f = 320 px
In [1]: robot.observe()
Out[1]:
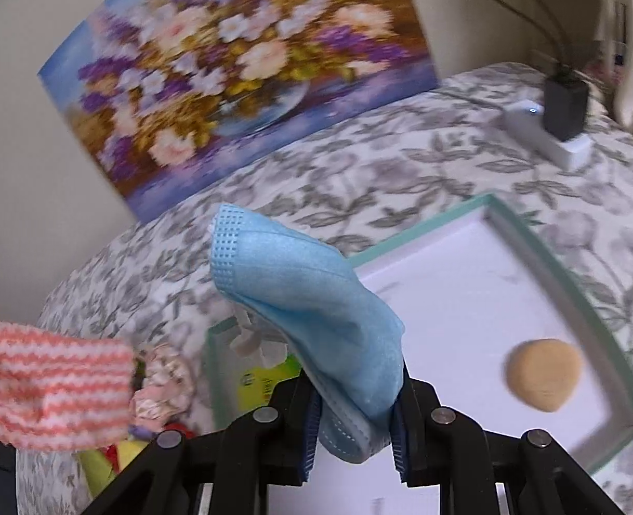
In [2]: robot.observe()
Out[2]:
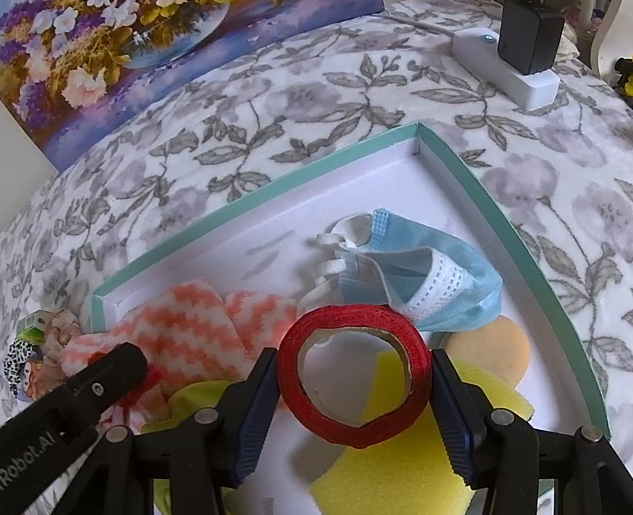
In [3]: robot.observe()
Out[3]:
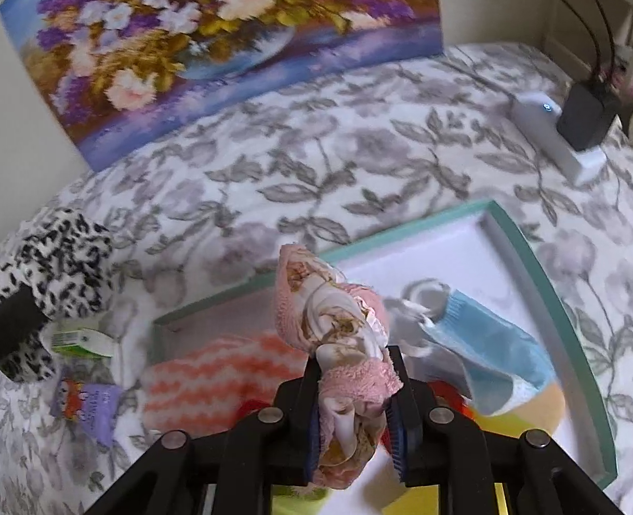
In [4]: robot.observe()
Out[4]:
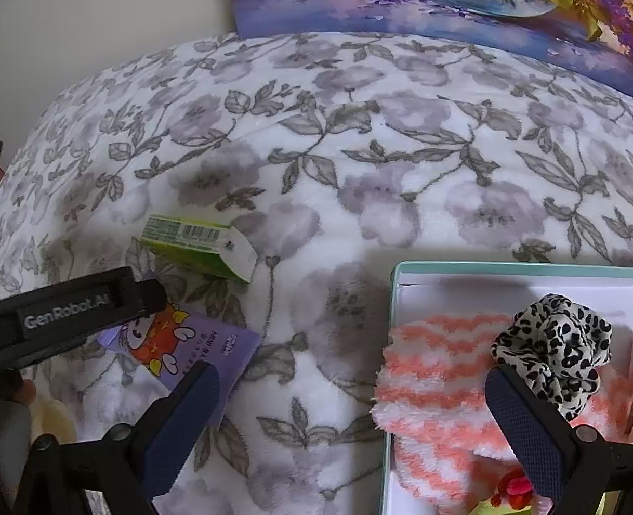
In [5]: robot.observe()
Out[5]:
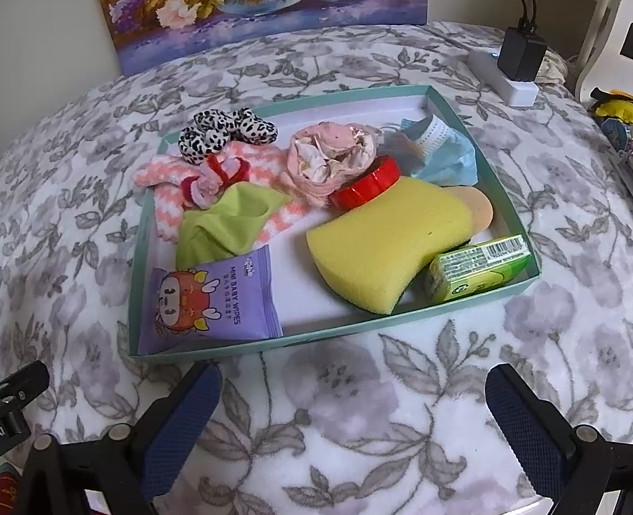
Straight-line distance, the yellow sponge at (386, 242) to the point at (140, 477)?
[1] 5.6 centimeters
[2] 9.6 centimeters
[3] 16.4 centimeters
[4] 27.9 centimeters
[3]
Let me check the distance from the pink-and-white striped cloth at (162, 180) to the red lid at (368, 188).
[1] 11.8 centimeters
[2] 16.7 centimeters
[2]
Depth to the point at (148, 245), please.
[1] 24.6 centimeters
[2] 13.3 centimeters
[1]
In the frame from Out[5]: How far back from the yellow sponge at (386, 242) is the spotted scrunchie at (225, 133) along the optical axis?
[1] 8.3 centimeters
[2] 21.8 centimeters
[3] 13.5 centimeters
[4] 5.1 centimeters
[4]
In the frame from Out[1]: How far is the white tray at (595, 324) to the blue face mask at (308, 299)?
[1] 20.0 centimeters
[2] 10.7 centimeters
[1]
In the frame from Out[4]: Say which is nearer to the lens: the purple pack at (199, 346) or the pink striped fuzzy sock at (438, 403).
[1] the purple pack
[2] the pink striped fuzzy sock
[2]
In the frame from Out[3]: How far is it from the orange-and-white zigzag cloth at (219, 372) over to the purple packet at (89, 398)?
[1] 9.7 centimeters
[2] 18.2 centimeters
[2]
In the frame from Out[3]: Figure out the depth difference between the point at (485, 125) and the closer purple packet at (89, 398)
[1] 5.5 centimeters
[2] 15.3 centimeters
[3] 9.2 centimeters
[1]
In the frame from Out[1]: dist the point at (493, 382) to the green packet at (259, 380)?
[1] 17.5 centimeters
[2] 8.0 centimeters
[1]
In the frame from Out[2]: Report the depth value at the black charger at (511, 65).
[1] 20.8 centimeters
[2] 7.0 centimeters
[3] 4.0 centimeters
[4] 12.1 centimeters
[1]
